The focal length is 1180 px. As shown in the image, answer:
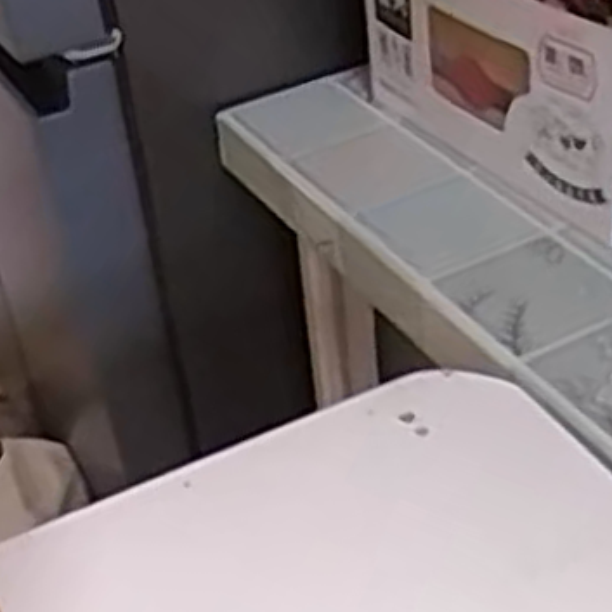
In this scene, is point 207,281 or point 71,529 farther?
point 207,281

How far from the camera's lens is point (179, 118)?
37.95 inches

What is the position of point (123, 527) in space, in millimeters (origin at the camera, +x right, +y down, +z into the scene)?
(-90, 110, 582)

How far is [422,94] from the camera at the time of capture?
852mm

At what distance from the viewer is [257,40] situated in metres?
1.035

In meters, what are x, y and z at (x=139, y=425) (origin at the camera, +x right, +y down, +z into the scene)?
(-0.159, 0.115, 1.126)

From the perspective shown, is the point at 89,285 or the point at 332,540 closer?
the point at 332,540

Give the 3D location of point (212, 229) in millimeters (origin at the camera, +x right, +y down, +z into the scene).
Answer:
(-80, -65, 1011)

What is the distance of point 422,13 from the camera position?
80.5 cm

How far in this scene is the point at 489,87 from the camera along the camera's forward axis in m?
0.774

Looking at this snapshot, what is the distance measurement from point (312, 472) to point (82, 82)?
0.415 metres

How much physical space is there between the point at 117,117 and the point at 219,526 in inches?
16.62

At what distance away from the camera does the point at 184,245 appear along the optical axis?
1027 mm

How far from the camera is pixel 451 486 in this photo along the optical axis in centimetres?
58.7

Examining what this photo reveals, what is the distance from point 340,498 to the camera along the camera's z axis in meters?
0.591

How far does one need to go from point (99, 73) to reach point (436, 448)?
424mm

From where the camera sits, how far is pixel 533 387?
643 mm

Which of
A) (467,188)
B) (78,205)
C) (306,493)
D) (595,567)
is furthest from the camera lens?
(78,205)

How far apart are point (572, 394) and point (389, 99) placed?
0.334 m

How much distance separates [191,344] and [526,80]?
42.7 centimetres

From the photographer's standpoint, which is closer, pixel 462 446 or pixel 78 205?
pixel 462 446

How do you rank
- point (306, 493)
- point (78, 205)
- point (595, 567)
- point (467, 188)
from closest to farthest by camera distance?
point (595, 567)
point (306, 493)
point (467, 188)
point (78, 205)

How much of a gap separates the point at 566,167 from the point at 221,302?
0.385 meters
